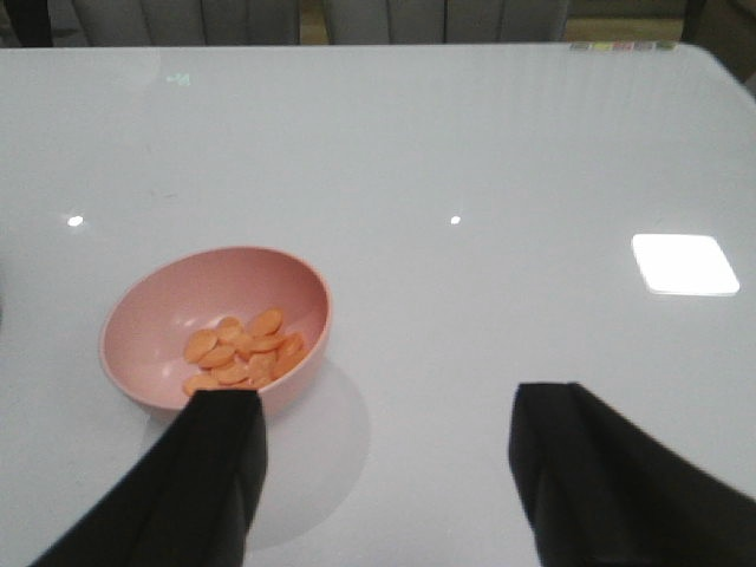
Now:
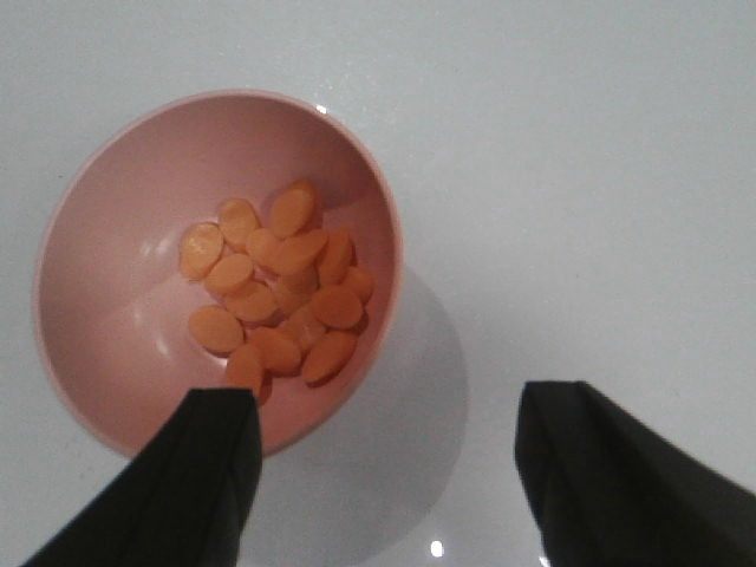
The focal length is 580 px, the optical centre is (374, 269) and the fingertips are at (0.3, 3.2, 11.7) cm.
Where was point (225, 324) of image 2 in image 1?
[209, 384]
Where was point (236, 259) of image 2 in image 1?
[224, 348]
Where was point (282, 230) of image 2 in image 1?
[257, 333]
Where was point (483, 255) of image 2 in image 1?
[387, 362]
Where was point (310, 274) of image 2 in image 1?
[271, 357]
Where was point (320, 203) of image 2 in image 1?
[284, 322]
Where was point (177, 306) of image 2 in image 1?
[178, 374]
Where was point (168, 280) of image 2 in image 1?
[175, 359]
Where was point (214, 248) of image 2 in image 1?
[210, 343]
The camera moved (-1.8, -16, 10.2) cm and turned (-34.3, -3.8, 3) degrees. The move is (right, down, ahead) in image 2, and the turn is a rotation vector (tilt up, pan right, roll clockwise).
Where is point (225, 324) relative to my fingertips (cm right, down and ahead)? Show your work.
Same point in image 1: (209, 384)
Lens distortion: small
With the camera's turn undone = (209, 384) rotated by (34.3, 3.8, -3) degrees = (239, 31)
Parallax in y = 31 - 324 = -293 px
Pixels from centre = 31 - 269 = -238 px
Depth = (focal length · move down - pixels from centre · move ahead) / parallax = (580 · (-16) - (-238) · 10.2) / (-293) = (-9280 - (-2427.6)) / (-293) = -6852.4 / (-293) = 23.4 cm
Right of the camera = (x - centre x) · depth / focal length = (225 - 374) · 23.4 / 580 = -6.0 cm
Down from the camera = (y - centre y) · depth / focal length = (324 - 269) · 23.4 / 580 = 2.2 cm
From the fingertips = (right, down, depth) - fingertips = (-6.0, 2.2, 23.4) - (0.3, 3.2, 11.7) = (-6.3, -1.0, 11.7) cm
Would closing now pinch that exact spot? no
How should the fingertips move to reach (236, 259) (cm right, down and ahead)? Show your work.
Same point in image 1: (224, 348)
Lens distortion: small
With the camera's turn undone = (224, 348) rotated by (34.3, 3.8, -3) degrees = (247, -11)
Parallax in y = -11 - 259 = -270 px
Pixels from centre = -11 - 269 = -280 px
Depth = (focal length · move down - pixels from centre · move ahead) / parallax = (580 · (-16) - (-280) · 10.2) / (-270) = (-9280 - (-2856)) / (-270) = -6424 / (-270) = 23.8 cm
Right of the camera = (x - centre x) · depth / focal length = (236 - 374) · 23.8 / 580 = -5.7 cm
Down from the camera = (y - centre y) · depth / focal length = (259 - 269) · 23.8 / 580 = -0.4 cm
From the fingertips = (right, down, depth) - fingertips = (-5.7, -0.4, 23.8) - (0.3, 3.2, 11.7) = (-6.0, -3.6, 12.1) cm
Would closing now pinch that exact spot? no
